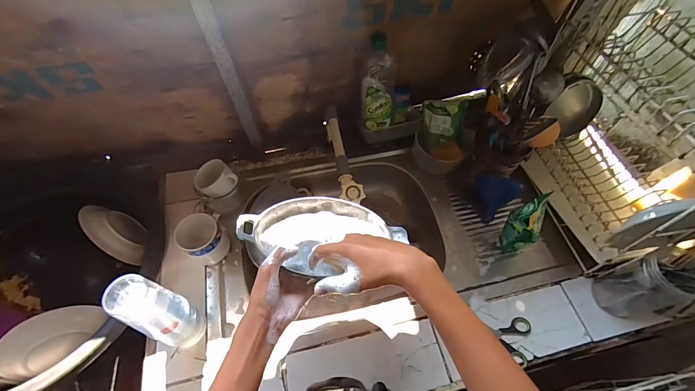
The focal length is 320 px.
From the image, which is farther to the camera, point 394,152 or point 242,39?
point 394,152

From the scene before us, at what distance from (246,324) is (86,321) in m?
0.48

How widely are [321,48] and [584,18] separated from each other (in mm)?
563

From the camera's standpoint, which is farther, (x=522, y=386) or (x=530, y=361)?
(x=530, y=361)

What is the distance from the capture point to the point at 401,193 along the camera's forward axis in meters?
0.89

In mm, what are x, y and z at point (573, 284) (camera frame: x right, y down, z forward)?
(478, 189, 681)

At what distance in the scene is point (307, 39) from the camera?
2.158 ft

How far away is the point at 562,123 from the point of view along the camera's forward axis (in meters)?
0.86

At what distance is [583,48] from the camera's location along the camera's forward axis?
2.328 feet

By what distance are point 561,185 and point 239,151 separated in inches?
31.86

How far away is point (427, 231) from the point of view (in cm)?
80.6

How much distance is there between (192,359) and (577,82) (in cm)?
97.2

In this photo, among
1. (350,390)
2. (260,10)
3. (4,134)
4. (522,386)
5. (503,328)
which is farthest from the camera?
(4,134)

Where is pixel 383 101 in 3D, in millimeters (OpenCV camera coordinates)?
(86, -223, 764)

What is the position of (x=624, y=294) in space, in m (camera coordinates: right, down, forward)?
(0.546, 0.195, 0.634)

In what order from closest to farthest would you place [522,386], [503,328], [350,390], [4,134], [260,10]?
1. [522,386]
2. [350,390]
3. [260,10]
4. [503,328]
5. [4,134]

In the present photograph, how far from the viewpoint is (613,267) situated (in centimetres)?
64.1

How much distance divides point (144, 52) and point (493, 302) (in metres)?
0.84

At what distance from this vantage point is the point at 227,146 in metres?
0.88

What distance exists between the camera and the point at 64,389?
2.310 ft

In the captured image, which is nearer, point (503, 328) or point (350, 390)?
point (350, 390)

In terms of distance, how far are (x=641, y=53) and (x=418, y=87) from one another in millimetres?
457

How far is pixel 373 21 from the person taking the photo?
0.65 metres
